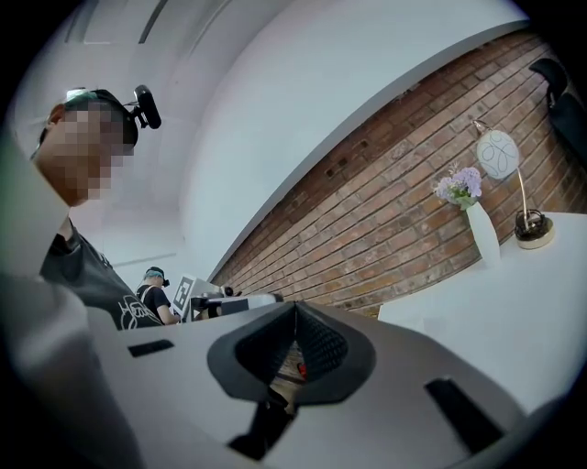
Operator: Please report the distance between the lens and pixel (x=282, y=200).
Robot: 800 millimeters
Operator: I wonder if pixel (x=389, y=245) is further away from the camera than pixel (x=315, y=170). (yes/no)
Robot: no
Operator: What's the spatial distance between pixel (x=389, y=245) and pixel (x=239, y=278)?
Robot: 1250 millimeters
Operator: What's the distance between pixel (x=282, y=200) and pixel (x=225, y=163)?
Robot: 567 millimeters
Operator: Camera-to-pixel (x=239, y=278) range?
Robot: 1253 millimeters
